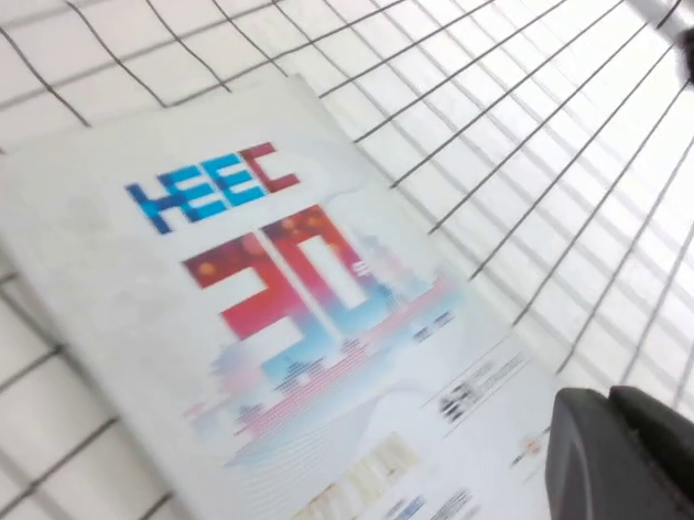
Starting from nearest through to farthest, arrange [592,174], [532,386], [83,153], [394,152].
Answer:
1. [83,153]
2. [532,386]
3. [394,152]
4. [592,174]

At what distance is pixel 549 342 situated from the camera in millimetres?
451

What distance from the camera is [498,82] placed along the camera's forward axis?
61.1 cm

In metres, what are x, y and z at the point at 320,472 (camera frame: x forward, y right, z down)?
(0.313, -0.013, 0.100)

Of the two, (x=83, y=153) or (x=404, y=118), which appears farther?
(x=404, y=118)

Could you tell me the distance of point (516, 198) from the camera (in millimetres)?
526

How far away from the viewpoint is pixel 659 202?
24.57 inches

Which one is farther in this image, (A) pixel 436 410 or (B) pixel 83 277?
(A) pixel 436 410

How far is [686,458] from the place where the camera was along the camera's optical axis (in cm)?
8.8

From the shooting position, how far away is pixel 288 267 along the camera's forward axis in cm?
36.9

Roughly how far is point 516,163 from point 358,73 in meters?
0.150

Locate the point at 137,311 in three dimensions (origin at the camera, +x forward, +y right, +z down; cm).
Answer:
(31.8, -10.0, 2.5)

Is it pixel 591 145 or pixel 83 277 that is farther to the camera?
pixel 591 145

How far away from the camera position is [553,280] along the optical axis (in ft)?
1.609

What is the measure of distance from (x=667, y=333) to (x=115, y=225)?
1.352 feet

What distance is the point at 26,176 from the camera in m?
0.332

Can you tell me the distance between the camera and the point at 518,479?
358mm

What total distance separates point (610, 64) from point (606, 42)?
4.4cm

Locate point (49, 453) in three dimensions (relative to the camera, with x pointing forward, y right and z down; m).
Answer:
(0.283, -0.126, 0.082)

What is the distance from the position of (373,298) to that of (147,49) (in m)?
0.217

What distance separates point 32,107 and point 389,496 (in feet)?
0.918

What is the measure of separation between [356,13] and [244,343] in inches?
13.50

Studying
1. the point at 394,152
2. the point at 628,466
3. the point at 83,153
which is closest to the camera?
the point at 628,466
